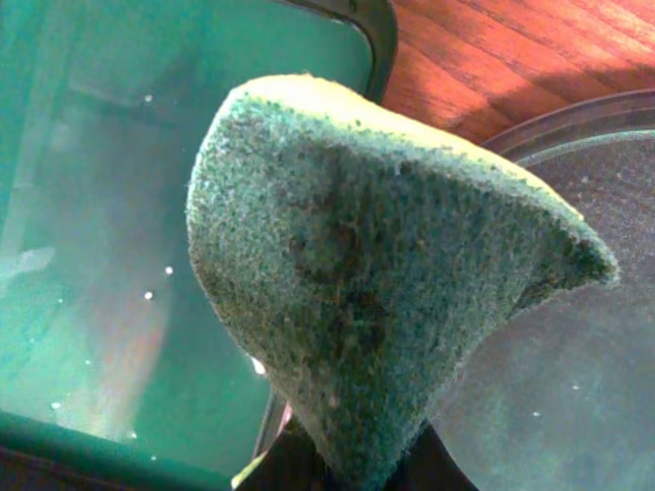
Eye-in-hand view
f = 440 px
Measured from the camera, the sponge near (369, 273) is 66 mm away.
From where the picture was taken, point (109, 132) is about 215 mm away.
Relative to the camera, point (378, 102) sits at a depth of 204 mm.
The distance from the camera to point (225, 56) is 206 mm.
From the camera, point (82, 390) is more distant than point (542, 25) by 40 mm.
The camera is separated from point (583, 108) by 196 mm.
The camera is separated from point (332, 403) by 69 mm.
